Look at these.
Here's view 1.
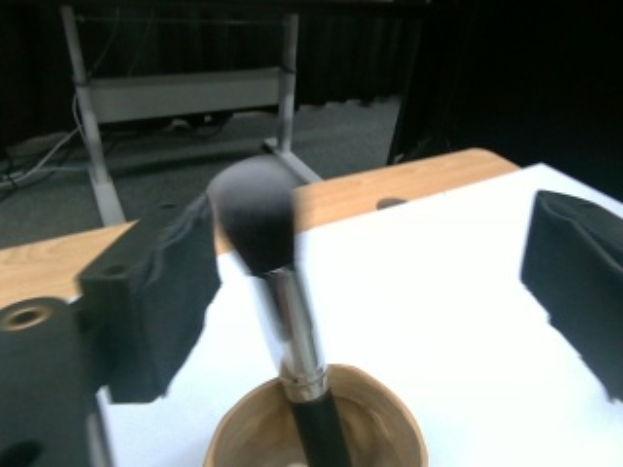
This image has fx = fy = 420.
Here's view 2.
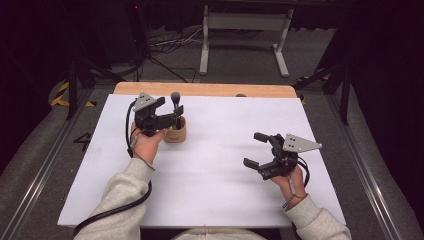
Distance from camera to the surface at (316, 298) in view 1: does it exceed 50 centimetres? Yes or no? No.
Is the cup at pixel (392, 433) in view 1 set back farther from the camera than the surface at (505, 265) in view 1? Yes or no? No.
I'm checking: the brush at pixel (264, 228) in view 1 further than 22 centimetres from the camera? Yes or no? No.
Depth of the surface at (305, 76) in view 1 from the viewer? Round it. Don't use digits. Two hundred thirty-three centimetres.
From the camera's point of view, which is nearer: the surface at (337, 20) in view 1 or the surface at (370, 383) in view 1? The surface at (370, 383) in view 1.
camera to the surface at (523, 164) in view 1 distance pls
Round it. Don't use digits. One hundred twenty-four centimetres.
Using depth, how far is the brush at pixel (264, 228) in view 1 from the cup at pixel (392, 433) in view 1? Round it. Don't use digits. Ten centimetres.
